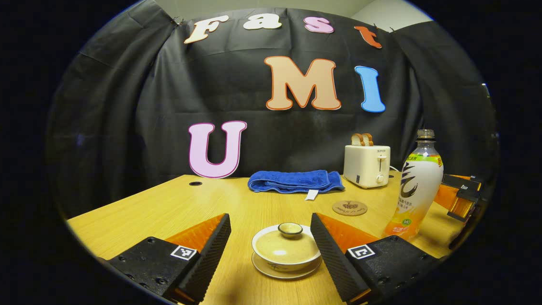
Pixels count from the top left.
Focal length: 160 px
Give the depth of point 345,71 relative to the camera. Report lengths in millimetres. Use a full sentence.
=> Seen from the camera, point 345,71 lies at a depth of 579 millimetres.
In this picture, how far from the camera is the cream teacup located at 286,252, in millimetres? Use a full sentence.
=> The camera is separated from the cream teacup located at 286,252 by 113 millimetres.
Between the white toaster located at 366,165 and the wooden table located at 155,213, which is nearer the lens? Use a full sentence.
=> Comparing the wooden table located at 155,213 with the white toaster located at 366,165, the nearer to the camera is the wooden table.
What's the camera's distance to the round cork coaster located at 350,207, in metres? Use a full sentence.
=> Along the camera's viewing axis, the round cork coaster located at 350,207 is 0.307 metres out.
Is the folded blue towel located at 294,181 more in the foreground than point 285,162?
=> yes
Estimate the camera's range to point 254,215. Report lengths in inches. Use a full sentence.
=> The estimated depth of point 254,215 from the camera is 12.5 inches.
